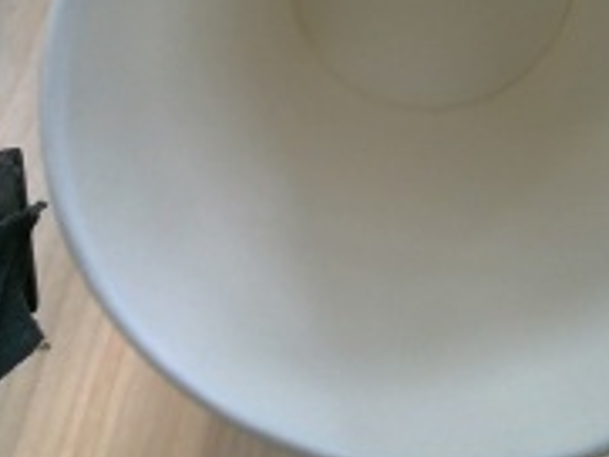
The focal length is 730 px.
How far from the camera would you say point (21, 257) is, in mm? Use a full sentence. Point (21, 257) is at a depth of 85 mm.
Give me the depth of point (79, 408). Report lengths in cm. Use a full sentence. The camera sees point (79, 408) at a depth of 19.6 cm.
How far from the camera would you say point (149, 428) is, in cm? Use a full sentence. The range from the camera to point (149, 428) is 20.0 cm.
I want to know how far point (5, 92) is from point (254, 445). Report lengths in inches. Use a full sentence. Measured in 3D, the distance from point (5, 92) to point (254, 445) is 5.2 in.
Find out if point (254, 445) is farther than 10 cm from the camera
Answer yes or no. yes
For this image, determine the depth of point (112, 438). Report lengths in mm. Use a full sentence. Point (112, 438) has a depth from the camera of 196 mm.
